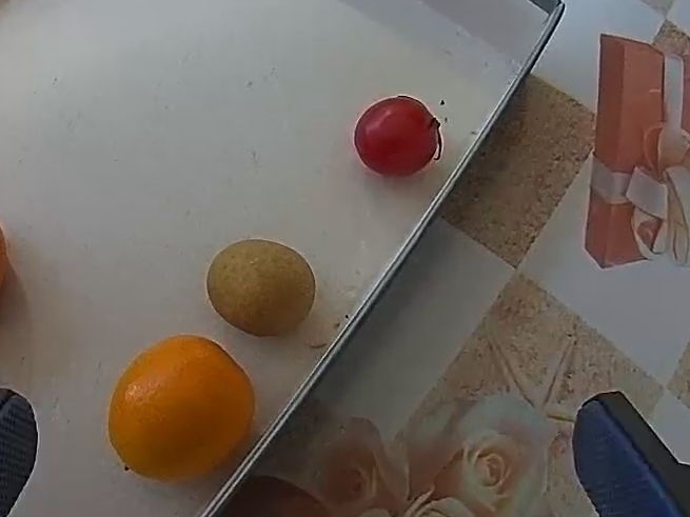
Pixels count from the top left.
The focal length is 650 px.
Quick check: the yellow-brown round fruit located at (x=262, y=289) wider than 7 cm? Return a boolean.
False
